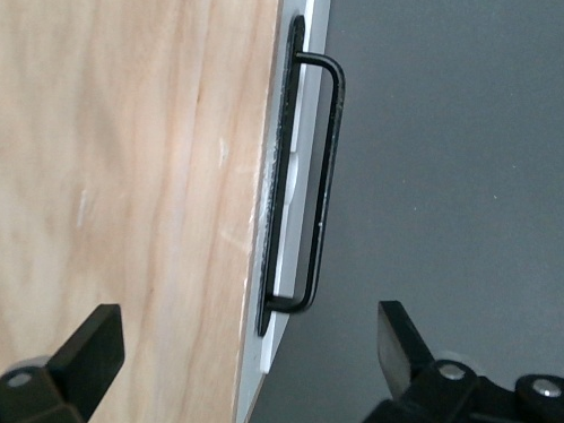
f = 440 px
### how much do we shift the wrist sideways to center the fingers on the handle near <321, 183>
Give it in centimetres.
3.6 cm to the right

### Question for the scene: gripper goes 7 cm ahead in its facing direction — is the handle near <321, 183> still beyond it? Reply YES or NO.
YES

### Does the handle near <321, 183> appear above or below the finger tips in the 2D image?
above

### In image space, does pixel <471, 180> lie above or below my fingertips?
above

